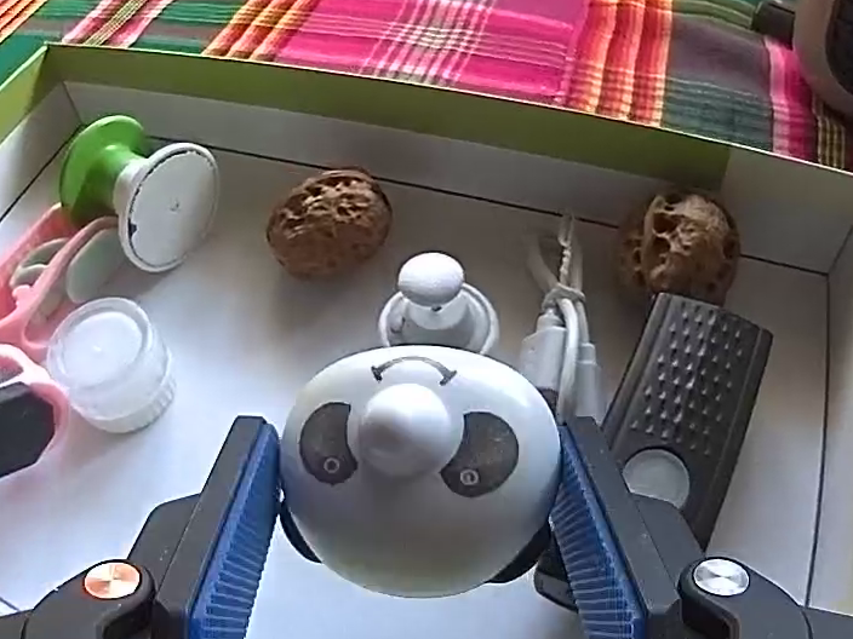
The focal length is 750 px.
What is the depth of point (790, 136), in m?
0.21
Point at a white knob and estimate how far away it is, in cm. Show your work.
Location: (408, 433)
Opposite edges: (355, 429), (457, 429)
Span in the image = 457 - 355 = 102 px
Actual span ≈ 1.5 cm
Distance from the camera = focal length · actual span / span in the image = 750 · 1.5 / 102 = 11.0 cm
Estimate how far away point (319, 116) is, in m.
0.20
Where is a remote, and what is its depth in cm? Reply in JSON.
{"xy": [685, 401], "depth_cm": 13.2}
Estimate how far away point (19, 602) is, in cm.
13.6
